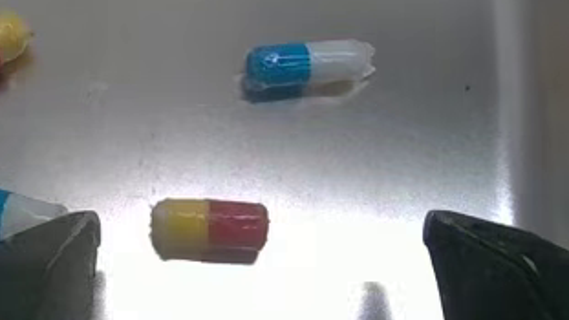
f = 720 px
**Measure the red-yellow capsule for me, longest side. Tell me briefly.**
Estimated 18 mm.

**What distance is the red-yellow capsule from the camera at? Answer in a sentence.**
I'd say 112 mm.

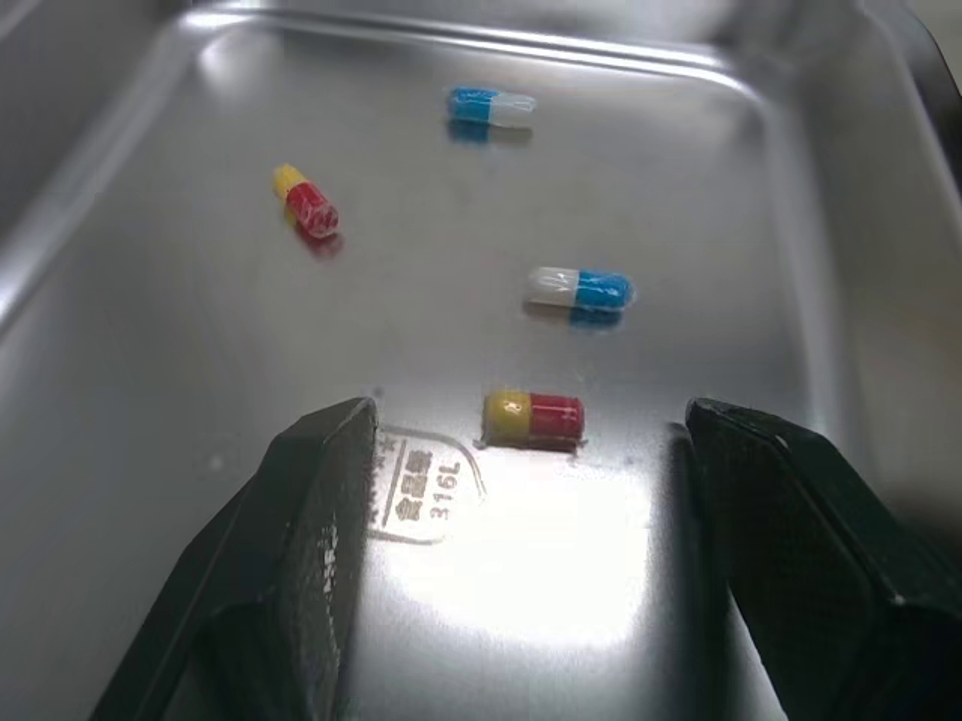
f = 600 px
**Measure the red-and-yellow capsule for me, longest side. Tell me briefly.**
Estimated 17 mm.

**What distance is the red-and-yellow capsule from the camera at? Answer in a sentence.**
I'd say 100 mm.

